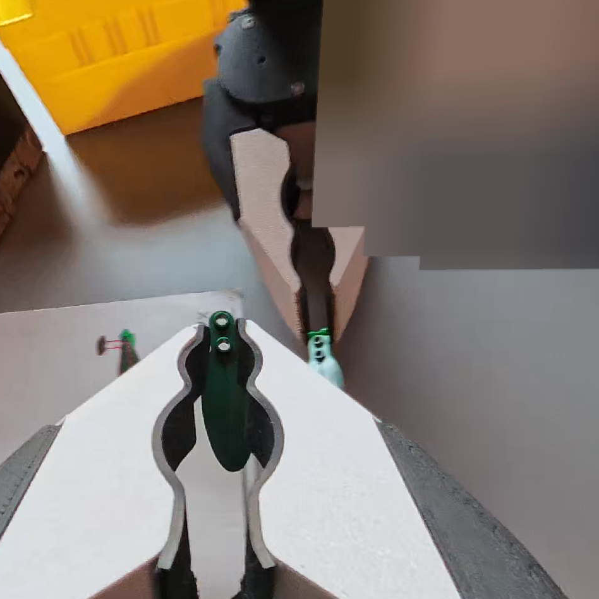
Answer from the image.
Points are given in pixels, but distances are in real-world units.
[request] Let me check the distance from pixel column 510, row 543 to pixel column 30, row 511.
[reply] 7.1 cm
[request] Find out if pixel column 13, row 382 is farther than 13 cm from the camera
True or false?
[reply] true
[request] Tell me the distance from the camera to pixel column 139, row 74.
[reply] 37.4 cm
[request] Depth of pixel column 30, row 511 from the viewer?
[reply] 6.9 cm
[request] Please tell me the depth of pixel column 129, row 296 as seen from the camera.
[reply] 31.9 cm
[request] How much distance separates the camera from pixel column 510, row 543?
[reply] 7.4 cm
